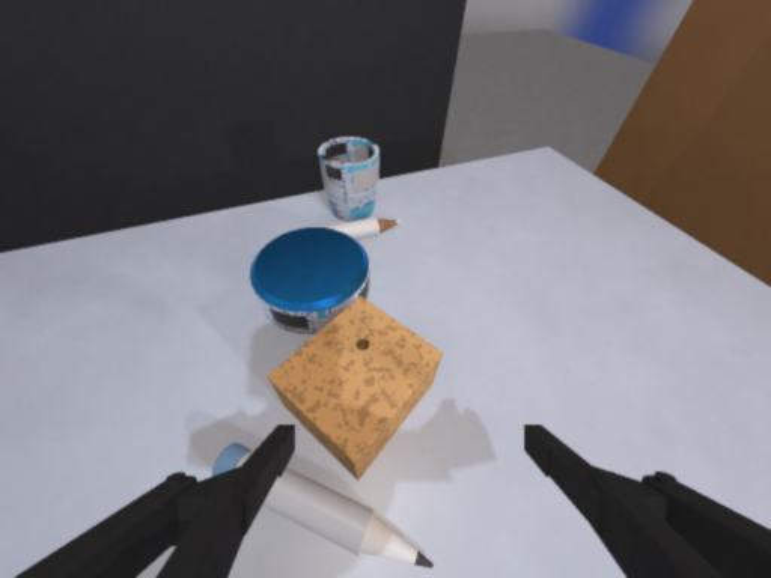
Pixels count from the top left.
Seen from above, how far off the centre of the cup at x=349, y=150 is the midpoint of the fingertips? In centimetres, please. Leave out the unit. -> 24.4
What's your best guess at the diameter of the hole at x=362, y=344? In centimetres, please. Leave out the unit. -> 0.7
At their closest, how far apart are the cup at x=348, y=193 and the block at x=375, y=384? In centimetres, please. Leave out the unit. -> 12.5
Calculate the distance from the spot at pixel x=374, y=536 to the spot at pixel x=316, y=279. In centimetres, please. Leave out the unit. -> 14.5
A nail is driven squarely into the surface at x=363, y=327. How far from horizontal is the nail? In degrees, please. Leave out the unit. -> 90
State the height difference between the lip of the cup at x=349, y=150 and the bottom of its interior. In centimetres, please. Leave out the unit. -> 5.8
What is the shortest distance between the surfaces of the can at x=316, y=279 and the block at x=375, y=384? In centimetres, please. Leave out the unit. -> 1.1
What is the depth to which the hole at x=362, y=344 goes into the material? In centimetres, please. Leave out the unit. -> 1.2
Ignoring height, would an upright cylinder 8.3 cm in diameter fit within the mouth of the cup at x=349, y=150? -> Nope.
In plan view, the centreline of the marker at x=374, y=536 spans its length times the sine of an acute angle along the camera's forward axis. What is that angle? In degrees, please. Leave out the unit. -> 22
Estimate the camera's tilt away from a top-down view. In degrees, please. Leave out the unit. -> 41
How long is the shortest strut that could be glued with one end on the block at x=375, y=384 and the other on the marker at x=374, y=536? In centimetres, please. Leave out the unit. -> 0.9
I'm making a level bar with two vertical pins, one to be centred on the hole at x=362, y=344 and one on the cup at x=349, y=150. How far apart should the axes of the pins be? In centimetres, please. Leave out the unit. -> 18.7
